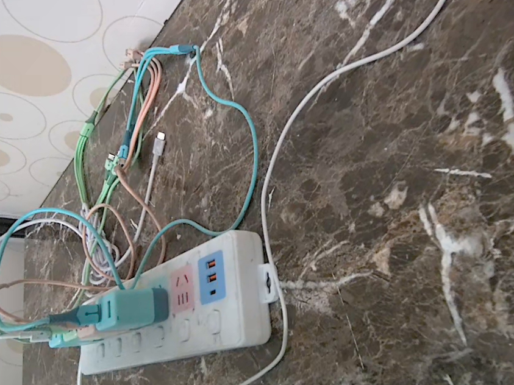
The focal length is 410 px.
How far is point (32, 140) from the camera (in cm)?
67.4
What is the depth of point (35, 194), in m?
0.809
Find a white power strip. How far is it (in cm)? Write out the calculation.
Location: (219, 282)
Endpoints: (167, 260), (184, 357)
Size in pixels = √((184 − 167)² + (357 − 260)²) = 98 px
Physical size ≈ 7.9 cm
Depth = focal length × physical size / size in pixels = 410 × 7.9 / 98 = 33.1 cm
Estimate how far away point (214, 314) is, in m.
0.300
